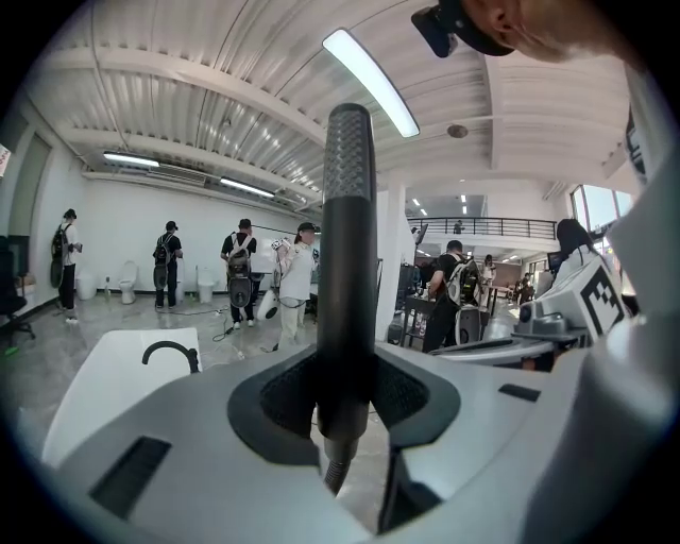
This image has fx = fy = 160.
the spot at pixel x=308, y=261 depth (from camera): 157 centimeters
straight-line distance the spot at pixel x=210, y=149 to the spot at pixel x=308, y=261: 274 centimeters
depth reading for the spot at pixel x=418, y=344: 226 centimeters
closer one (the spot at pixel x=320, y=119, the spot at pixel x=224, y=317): the spot at pixel x=320, y=119
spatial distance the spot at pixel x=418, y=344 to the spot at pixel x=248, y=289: 272 centimeters
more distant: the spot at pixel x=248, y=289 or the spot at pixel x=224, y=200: the spot at pixel x=224, y=200
